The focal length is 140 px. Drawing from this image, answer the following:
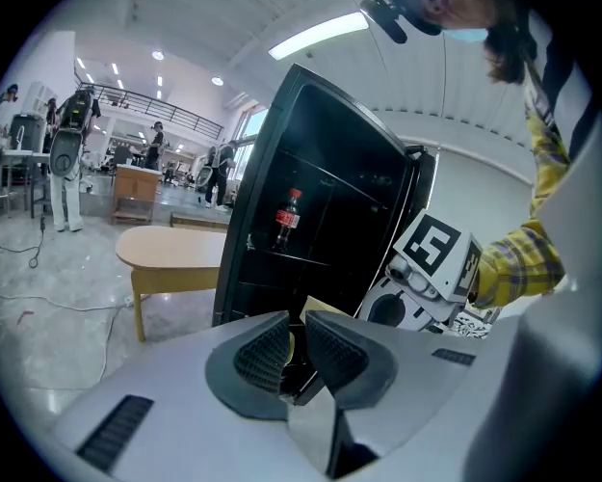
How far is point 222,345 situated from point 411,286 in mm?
190

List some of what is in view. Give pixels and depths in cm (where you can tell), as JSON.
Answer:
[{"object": "hall", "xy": [151, 147]}, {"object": "fridge", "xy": [309, 206], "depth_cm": 36.6}]

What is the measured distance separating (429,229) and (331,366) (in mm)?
163

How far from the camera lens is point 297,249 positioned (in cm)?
39.2

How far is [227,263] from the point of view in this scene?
229mm

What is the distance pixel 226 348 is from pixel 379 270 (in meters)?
0.380

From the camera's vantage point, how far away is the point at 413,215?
11.52 inches

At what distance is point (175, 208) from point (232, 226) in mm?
2886

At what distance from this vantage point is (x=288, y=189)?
13.10 inches

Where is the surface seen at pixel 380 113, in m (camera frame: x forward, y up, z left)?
(1.712, 2.058, -1.292)

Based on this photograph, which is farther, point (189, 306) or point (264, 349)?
point (189, 306)

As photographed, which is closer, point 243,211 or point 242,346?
point 242,346

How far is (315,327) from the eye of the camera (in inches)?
3.68

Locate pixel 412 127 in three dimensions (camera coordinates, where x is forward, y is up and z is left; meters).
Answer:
(1.511, 1.684, -1.666)

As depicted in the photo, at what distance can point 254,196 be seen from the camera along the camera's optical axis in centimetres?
21.2

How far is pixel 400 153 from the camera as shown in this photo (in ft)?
0.942

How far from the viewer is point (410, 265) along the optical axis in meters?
0.141

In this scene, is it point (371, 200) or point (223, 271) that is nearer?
point (223, 271)
